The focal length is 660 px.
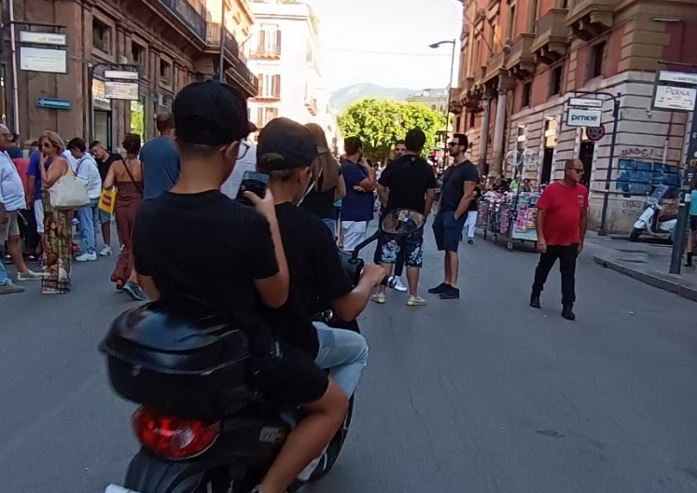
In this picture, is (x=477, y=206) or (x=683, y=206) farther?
(x=477, y=206)

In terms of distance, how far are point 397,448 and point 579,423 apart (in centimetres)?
132

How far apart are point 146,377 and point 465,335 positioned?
185 inches

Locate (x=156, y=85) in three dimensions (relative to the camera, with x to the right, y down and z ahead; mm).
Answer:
(-7993, -6712, 27245)

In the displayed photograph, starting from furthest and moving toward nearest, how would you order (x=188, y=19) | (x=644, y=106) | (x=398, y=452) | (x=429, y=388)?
1. (x=188, y=19)
2. (x=644, y=106)
3. (x=429, y=388)
4. (x=398, y=452)

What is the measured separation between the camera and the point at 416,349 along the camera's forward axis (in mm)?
5705

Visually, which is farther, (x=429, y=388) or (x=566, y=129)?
(x=566, y=129)

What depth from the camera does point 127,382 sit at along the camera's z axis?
1934mm

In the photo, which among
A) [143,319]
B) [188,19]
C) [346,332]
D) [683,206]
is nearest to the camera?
[143,319]

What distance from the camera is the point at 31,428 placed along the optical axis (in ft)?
12.3

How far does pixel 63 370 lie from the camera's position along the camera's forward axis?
4.77m

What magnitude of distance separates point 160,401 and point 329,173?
10.9 ft

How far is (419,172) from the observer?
7.20 meters

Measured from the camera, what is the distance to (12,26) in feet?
59.6

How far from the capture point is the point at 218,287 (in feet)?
6.54

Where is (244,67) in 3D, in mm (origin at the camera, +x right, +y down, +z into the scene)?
(-6600, -11416, 41756)

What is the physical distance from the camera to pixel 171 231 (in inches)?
77.7

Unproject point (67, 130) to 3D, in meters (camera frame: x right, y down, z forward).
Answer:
(-8.25, -3.43, 19.25)

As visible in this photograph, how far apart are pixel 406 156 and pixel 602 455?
4.20 m

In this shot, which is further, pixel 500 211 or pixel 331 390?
pixel 500 211

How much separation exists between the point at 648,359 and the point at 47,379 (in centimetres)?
497

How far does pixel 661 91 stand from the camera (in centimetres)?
1213

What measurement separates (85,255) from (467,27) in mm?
43843
